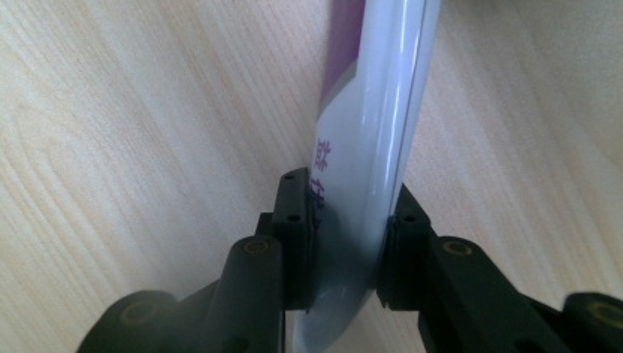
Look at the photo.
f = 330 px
Estimate depth: pixel (375, 208). Answer: approximately 3.0 inches
Distance, pixel (63, 177) to pixel (84, 62)? Answer: approximately 1.5 inches
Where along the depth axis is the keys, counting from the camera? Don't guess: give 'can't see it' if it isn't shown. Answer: can't see it
Point to the tube, then give the depth in inches. Don't guess: give 'can't see it' if it isn't shown. Answer: (374, 132), 2.8 inches
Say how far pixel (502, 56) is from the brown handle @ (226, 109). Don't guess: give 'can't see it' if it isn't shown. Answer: can't see it
